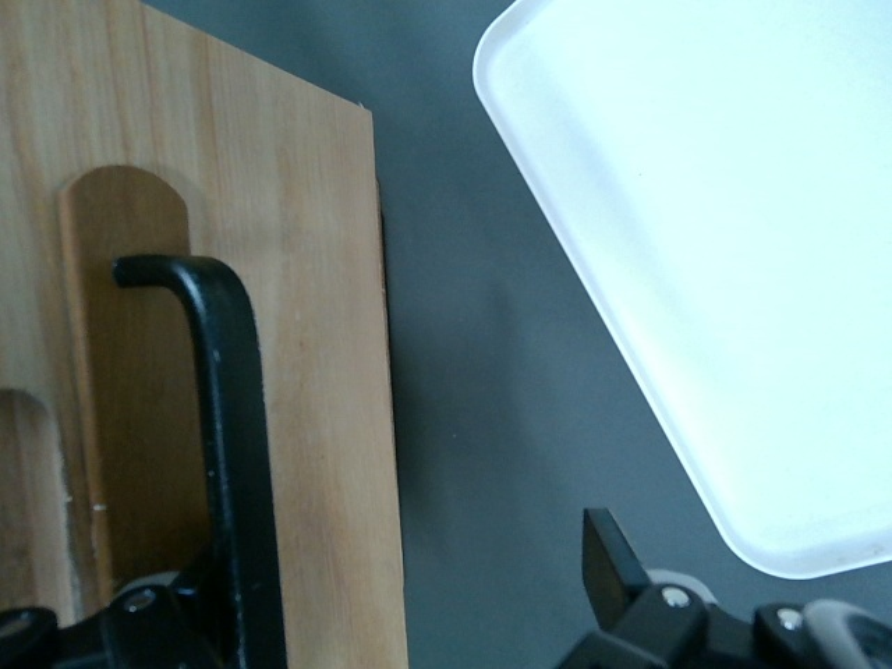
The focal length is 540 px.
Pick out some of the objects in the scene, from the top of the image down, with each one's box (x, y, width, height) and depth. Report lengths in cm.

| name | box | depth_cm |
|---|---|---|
| white plastic tray | [474, 0, 418, 578] | 30.6 |
| wooden board | [0, 0, 407, 668] | 17.9 |
| wooden board | [60, 166, 150, 435] | 13.5 |
| black metal handle | [113, 255, 174, 414] | 11.4 |
| wooden board | [0, 390, 71, 220] | 12.5 |

